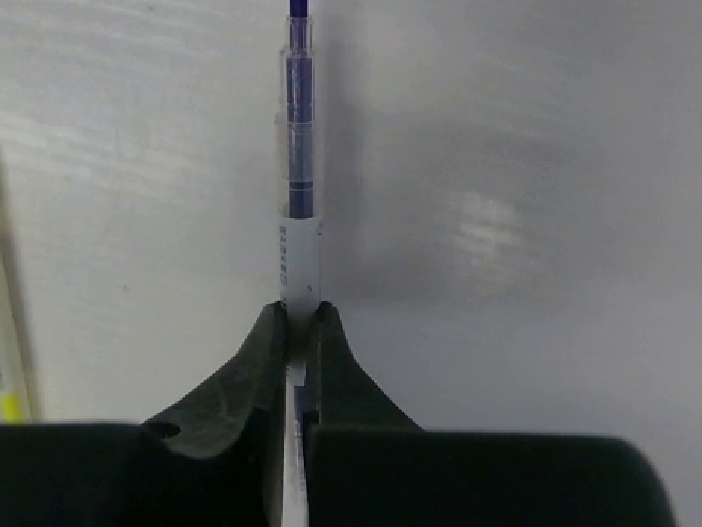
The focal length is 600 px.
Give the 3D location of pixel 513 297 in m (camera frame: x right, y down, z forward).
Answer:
(0.043, 0.009, 0.162)

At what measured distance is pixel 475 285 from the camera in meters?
0.159

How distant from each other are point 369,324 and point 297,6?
0.278ft

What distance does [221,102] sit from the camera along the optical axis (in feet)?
0.434

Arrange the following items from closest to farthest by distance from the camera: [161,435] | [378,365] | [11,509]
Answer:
1. [11,509]
2. [161,435]
3. [378,365]

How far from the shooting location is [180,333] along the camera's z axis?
165 millimetres

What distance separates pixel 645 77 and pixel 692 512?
15.7cm

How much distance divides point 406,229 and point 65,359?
10.5cm

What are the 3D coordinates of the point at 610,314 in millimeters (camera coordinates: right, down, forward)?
(71, 14, 166)

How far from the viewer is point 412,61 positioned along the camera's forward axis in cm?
12.9

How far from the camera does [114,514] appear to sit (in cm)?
3.4

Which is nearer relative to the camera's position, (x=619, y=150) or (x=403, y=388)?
(x=619, y=150)

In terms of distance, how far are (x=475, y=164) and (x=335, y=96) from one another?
0.122 ft

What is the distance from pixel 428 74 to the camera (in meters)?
0.131

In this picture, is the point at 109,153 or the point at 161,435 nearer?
the point at 161,435

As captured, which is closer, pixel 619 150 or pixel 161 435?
pixel 161 435

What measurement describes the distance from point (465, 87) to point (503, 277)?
52mm

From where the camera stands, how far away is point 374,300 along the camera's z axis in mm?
161

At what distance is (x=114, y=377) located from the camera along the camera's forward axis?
173mm

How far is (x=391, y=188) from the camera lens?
0.145 metres

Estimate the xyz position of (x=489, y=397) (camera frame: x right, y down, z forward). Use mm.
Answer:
(41, 40, 180)

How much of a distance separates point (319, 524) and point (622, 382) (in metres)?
0.169

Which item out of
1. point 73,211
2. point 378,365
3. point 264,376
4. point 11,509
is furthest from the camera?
point 378,365
